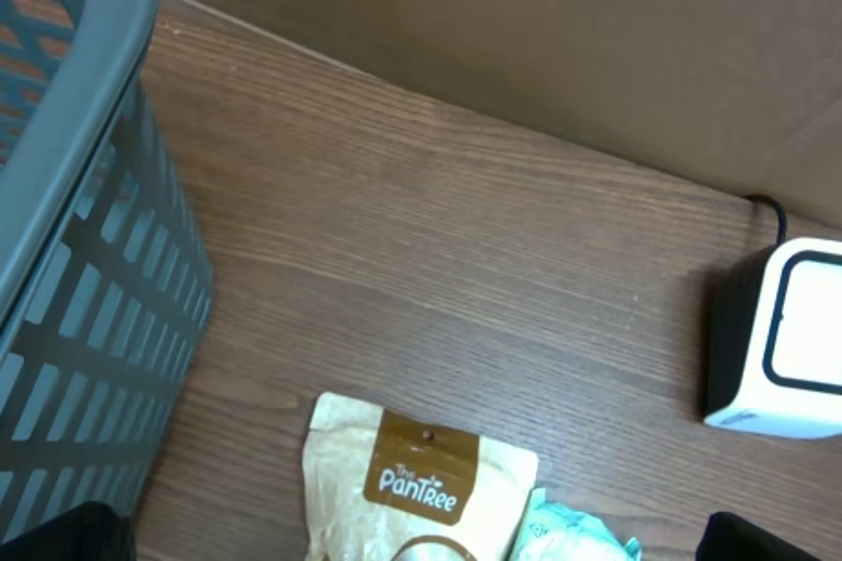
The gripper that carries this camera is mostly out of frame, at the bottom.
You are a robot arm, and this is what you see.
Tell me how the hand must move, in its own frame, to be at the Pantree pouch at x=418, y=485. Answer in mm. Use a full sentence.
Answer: In the end effector's own frame, reaching the Pantree pouch at x=418, y=485 takes a move of 5mm right, 177mm down and 217mm forward.
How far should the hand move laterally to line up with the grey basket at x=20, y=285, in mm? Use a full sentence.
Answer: In the left-right direction, the grey basket at x=20, y=285 is displaced from the claw by 99mm left.
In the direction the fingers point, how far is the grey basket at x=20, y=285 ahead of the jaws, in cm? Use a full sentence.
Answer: In the pointing direction, the distance still to close between the jaws and the grey basket at x=20, y=285 is 7.0cm.
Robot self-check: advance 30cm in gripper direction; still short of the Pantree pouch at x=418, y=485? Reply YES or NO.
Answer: NO
